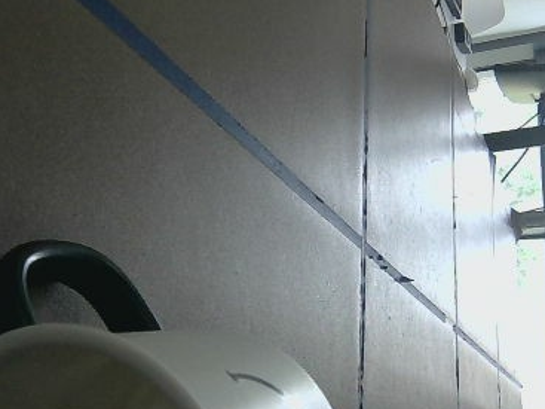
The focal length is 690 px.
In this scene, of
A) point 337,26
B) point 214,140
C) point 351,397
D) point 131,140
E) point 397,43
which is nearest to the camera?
point 131,140

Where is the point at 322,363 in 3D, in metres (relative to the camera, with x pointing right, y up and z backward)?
(0.032, -0.101, -0.439)

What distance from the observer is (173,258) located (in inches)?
11.34

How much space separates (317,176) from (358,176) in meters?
0.089

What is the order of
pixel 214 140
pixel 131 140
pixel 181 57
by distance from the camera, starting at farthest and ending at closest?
pixel 214 140 > pixel 181 57 > pixel 131 140

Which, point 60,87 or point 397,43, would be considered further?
point 397,43

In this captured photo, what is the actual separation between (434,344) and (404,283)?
125 mm

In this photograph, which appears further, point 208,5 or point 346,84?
point 346,84

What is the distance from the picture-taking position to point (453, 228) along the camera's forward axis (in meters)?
0.872

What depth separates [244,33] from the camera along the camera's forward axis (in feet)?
1.208

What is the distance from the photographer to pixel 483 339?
102.4 centimetres

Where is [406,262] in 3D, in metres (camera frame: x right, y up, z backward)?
(0.124, -0.054, -0.645)

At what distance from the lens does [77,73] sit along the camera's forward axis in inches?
9.54

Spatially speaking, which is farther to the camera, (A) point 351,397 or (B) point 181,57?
(A) point 351,397

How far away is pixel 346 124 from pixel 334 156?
0.042 m

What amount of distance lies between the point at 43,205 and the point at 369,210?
366mm

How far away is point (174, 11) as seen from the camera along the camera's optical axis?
0.305 meters

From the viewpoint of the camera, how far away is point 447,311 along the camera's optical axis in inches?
31.65

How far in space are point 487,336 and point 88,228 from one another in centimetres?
92.5

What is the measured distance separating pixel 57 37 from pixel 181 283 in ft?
0.374

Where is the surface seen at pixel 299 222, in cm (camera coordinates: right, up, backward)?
(1.6, -1.1, -42.0)

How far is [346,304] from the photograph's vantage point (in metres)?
0.489

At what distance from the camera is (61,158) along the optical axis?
0.231m
